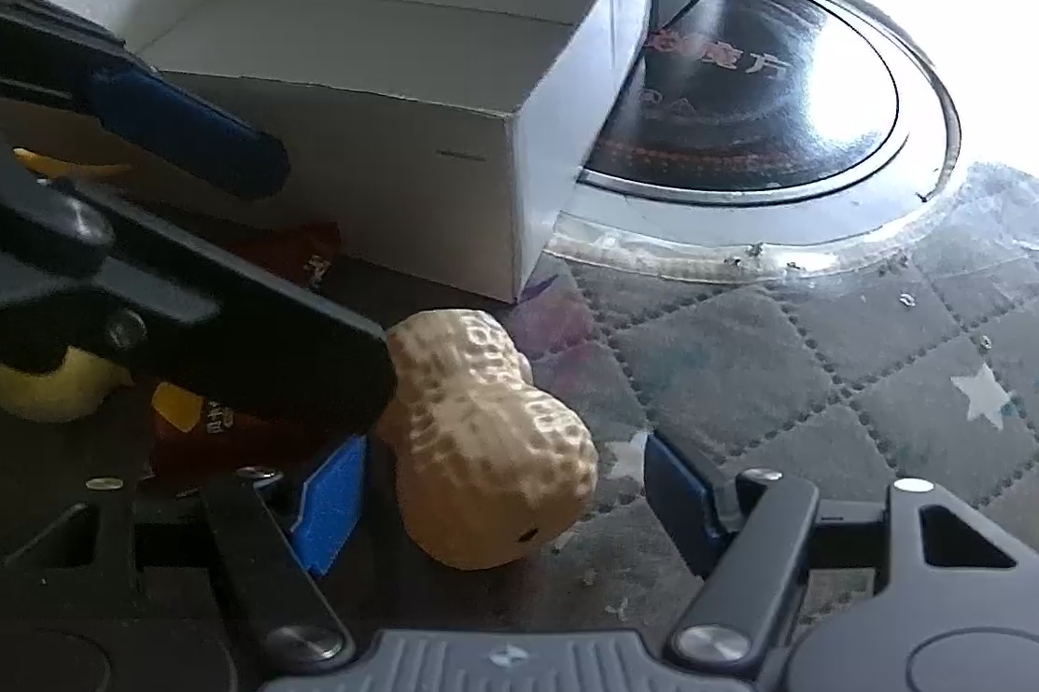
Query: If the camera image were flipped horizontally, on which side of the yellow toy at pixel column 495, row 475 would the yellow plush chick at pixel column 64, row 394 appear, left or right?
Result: right
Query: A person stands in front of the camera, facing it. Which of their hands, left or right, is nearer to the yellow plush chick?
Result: right
